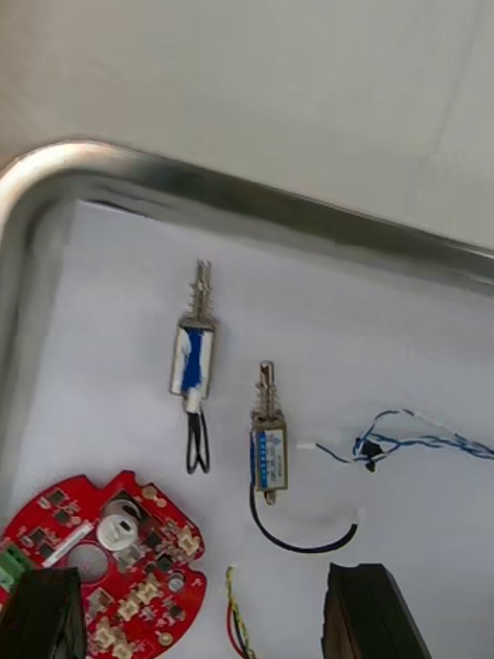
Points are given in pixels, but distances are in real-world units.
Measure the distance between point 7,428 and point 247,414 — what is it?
0.100 metres

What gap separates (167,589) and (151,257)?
144 millimetres

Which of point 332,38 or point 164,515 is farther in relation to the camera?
point 164,515

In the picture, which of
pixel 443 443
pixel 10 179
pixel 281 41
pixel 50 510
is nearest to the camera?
pixel 10 179

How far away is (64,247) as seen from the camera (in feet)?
0.685

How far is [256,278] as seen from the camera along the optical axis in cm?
22.7

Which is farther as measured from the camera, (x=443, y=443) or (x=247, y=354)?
(x=443, y=443)

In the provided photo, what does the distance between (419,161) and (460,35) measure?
0.161ft

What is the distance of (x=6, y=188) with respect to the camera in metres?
0.177

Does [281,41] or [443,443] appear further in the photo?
[443,443]

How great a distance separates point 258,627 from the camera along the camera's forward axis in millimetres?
269

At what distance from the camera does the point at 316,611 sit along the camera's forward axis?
27.2cm

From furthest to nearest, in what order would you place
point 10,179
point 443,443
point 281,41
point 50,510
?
point 443,443 > point 50,510 > point 281,41 > point 10,179

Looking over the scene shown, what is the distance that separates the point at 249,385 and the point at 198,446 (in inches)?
1.36

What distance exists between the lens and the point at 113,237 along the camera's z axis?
0.212m

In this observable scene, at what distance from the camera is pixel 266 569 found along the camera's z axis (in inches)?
10.30

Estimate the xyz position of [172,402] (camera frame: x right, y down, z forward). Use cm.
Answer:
(-3.1, 3.1, 23.3)

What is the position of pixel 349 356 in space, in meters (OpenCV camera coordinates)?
(0.044, 0.012, 0.243)

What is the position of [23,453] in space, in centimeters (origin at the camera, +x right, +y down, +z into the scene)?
(-9.3, 5.2, 22.6)

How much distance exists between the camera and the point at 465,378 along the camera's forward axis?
0.255 metres

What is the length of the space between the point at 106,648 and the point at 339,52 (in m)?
0.266

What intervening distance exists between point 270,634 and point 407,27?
0.275 meters

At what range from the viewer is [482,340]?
9.91 inches
